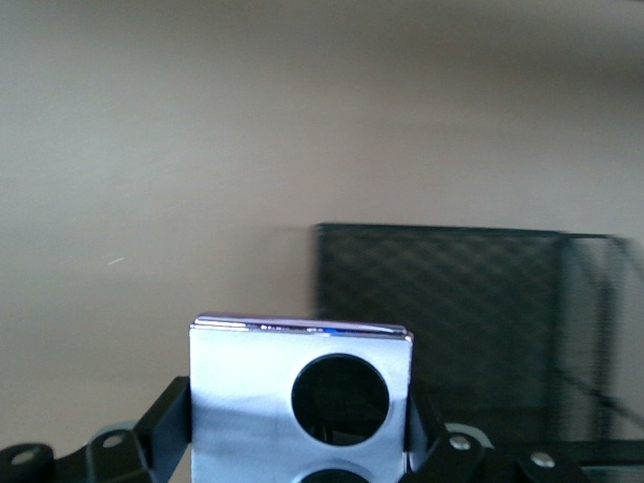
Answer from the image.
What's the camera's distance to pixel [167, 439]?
5 inches
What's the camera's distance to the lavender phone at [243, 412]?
6 inches
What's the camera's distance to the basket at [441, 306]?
15 inches
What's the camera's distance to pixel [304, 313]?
15 inches
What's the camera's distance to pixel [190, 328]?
6 inches
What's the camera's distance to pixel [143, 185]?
14 inches
